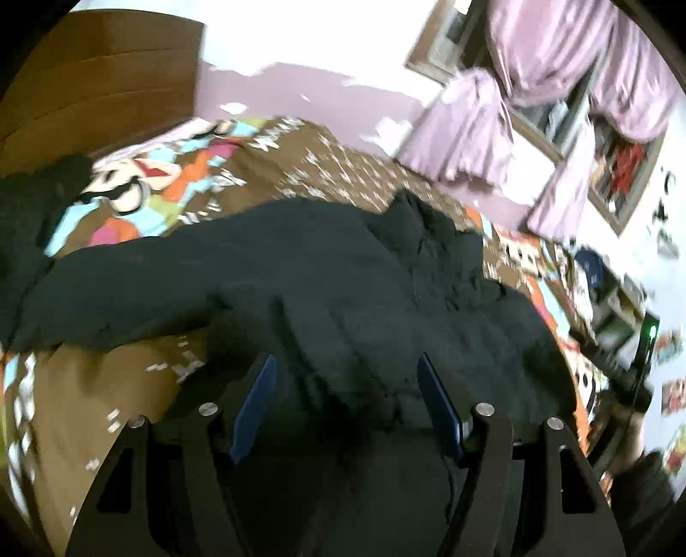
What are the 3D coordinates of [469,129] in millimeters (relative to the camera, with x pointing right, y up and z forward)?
(469, 580, 784)

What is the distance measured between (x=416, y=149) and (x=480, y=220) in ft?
1.20

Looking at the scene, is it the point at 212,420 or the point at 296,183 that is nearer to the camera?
the point at 212,420

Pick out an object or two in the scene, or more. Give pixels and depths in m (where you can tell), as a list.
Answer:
- wooden headboard (99, 73)
- large black garment (279, 274): 0.245 m

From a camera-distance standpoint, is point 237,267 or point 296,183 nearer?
point 237,267

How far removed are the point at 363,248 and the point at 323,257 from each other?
72mm

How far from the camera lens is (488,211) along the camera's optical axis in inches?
41.62

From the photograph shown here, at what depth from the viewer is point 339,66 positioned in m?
0.75

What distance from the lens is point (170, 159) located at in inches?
19.24

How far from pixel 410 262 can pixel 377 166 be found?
595 mm

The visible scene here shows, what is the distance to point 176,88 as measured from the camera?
60.6 centimetres

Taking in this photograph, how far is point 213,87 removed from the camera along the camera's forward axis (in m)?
0.80

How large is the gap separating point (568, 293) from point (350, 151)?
1028 mm

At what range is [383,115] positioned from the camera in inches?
34.54

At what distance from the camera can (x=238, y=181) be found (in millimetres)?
501

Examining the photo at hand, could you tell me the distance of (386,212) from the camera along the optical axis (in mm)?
403

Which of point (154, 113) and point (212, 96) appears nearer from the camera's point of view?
point (154, 113)

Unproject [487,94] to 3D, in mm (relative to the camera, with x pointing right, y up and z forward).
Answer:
(548, 723, 699)
